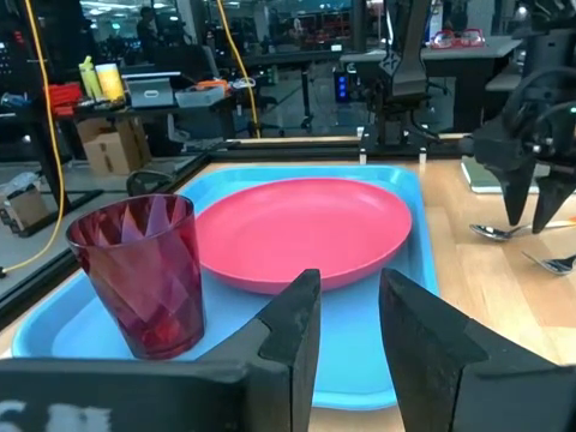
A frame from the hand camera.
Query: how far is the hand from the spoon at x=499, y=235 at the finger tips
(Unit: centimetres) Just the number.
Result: 43.3
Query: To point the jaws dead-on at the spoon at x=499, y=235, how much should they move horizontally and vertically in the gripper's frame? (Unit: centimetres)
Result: right by 22.1, down by 12.8
